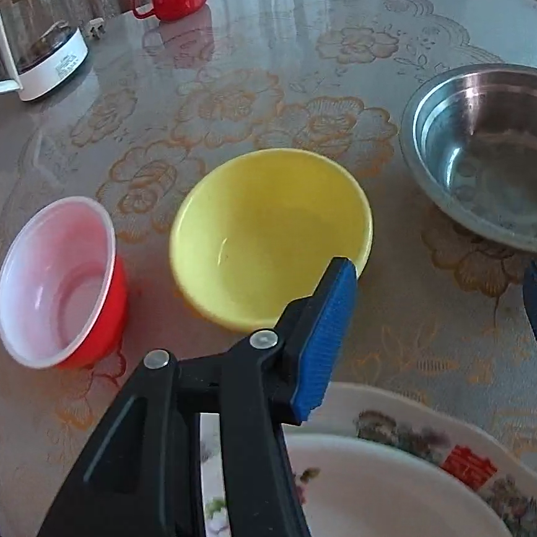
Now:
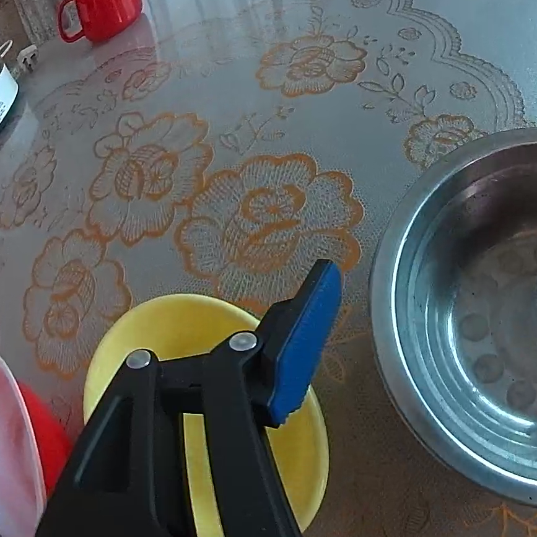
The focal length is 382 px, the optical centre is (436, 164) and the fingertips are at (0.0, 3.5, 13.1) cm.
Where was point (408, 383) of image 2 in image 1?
[425, 171]
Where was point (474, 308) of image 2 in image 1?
[470, 160]
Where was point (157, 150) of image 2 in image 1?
[236, 91]
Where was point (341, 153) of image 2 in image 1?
[382, 98]
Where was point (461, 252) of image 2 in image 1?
[463, 130]
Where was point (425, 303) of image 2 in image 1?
[436, 144]
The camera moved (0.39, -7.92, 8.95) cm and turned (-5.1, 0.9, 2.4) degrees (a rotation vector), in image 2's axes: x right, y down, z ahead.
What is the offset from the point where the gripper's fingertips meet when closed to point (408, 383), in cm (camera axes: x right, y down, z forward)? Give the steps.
Match in image 1: (425, 171)
Lens distortion: too large to triangulate
Estimated depth ≈ 11.2 cm
Right of the camera ≈ -0.9 cm
Down from the camera ≈ 7.3 cm
From the fingertips = (right, down, depth) - fingertips = (-0.9, 7.3, 11.2) - (0.0, 3.5, 13.1) = (-0.9, 3.8, -1.9) cm
If I closed now, would that point be between the fingertips? no
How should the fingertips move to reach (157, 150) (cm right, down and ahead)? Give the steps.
Match in image 1: (236, 91)
Lens distortion: too large to triangulate
Estimated depth ≈ 22.2 cm
Right of the camera ≈ -20.2 cm
Down from the camera ≈ -1.0 cm
From the fingertips = (right, down, depth) - fingertips = (-20.2, -1.0, 22.2) - (0.0, 3.5, 13.1) = (-20.2, -4.5, 9.1) cm
If I closed now, would that point be between the fingertips? no
